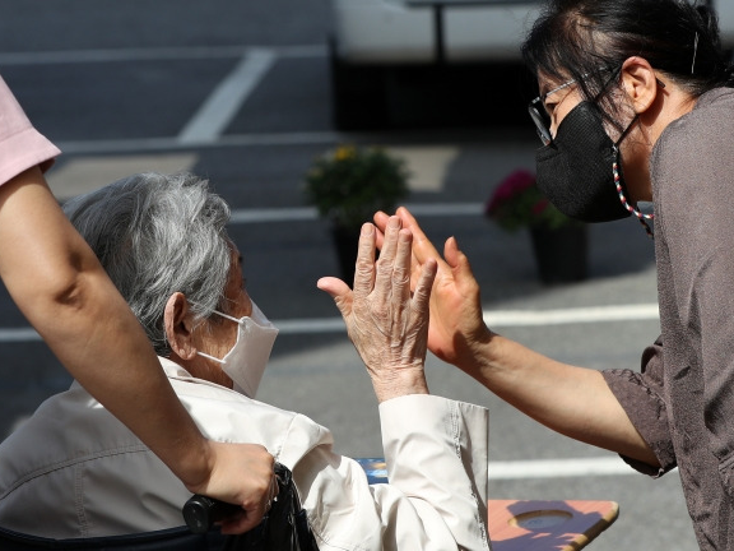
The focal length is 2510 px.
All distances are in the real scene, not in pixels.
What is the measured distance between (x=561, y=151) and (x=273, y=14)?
959 inches

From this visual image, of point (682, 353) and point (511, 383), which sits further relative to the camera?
point (511, 383)

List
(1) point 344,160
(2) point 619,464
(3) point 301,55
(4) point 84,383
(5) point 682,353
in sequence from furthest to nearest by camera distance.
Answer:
(3) point 301,55, (1) point 344,160, (2) point 619,464, (5) point 682,353, (4) point 84,383

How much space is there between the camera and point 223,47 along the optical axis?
25.3 metres

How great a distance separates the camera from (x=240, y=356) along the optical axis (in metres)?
4.68

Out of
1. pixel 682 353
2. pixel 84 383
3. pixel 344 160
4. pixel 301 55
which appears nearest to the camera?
pixel 84 383

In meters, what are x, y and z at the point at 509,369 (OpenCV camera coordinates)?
(0.29, 0.19, 5.13)

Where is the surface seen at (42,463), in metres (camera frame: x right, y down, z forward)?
(-0.53, 0.31, 4.12)

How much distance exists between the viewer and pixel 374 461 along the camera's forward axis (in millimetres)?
5589

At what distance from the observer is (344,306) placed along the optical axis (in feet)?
15.1

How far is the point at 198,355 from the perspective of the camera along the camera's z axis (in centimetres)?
457

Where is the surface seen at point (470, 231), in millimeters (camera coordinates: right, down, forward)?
(589, -249, 14204)

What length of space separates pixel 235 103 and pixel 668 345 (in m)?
16.8

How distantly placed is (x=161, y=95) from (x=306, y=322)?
9.85m

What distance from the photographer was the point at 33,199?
3.22 m

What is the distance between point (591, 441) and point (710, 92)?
42.5 inches

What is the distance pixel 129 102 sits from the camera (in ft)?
69.4

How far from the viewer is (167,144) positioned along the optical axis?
60.1 ft

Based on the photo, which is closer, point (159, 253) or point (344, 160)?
point (159, 253)

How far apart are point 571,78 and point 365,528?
98 centimetres

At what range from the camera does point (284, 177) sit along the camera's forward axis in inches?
655

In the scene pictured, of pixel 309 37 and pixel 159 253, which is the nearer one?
pixel 159 253

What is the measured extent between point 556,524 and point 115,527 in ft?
4.80
